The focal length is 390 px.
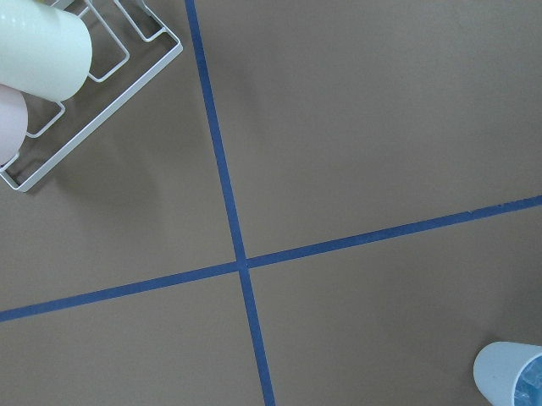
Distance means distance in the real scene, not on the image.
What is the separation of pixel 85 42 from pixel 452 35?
14.29 inches

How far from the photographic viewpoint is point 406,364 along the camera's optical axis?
378mm

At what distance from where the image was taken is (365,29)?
42.2 cm

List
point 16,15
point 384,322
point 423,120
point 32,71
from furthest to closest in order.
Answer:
point 423,120
point 384,322
point 32,71
point 16,15

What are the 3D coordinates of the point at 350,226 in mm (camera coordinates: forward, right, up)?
(395, 79, -21)

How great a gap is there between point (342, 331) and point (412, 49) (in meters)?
0.30

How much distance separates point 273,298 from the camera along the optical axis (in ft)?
1.27

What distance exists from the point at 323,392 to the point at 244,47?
0.36 metres

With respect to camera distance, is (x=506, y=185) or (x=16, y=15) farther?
(x=506, y=185)

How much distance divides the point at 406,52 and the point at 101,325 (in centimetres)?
42.0

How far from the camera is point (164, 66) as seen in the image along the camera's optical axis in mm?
418

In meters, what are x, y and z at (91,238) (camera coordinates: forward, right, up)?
(0.397, -0.181, -0.034)

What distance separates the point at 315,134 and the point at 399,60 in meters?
0.12

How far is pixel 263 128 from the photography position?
0.41m

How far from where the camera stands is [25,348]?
15.16 inches

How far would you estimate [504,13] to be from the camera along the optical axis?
1.384 feet

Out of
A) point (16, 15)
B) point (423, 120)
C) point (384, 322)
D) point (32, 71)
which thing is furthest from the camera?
point (423, 120)

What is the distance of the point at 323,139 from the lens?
1.335 ft

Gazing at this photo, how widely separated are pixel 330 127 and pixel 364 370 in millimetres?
244

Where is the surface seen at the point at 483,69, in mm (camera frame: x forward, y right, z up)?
(414, 223, 143)

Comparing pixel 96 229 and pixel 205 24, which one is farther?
pixel 205 24

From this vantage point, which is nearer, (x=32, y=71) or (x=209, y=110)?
(x=32, y=71)

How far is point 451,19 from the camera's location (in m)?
0.42
